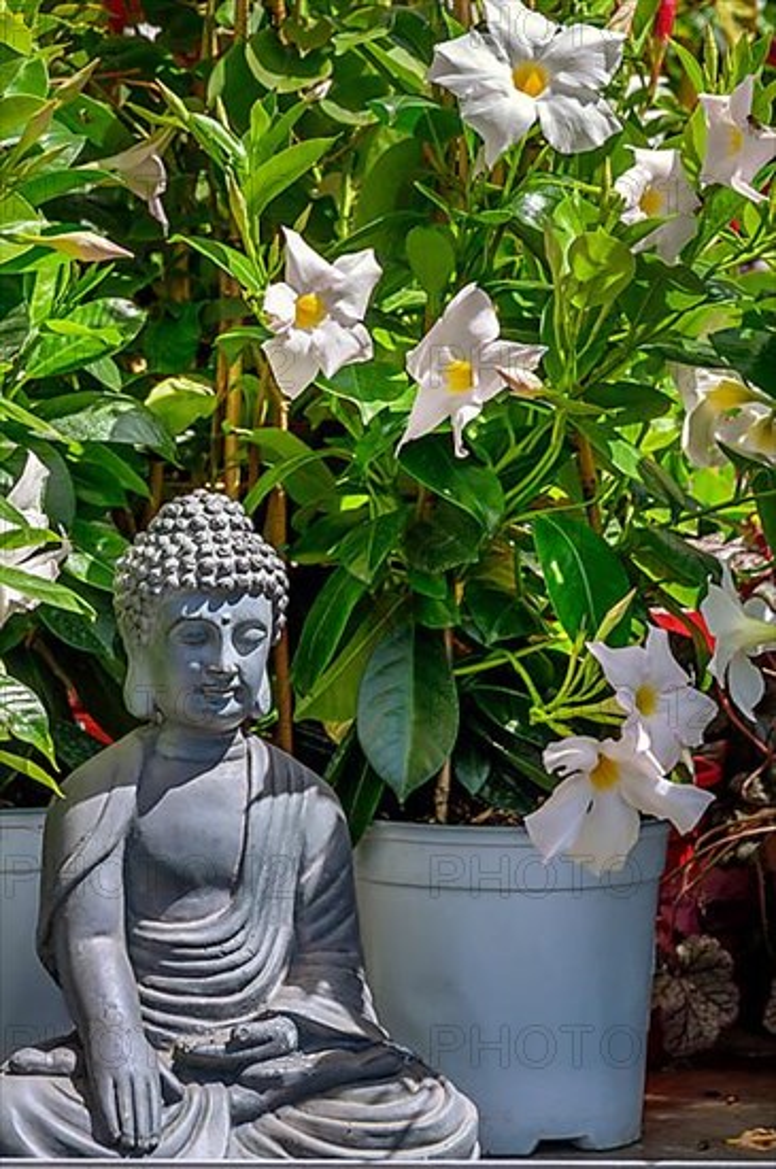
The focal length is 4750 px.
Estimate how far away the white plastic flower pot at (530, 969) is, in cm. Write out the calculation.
Opposite edges: (510, 828), (510, 1155)
Real size ~ 15.1 cm
Size in pixels = 1155 - 828 = 327 px
Distance = focal length * real size / size in pixels = 4750 * 15.1 / 327 = 219.3 cm
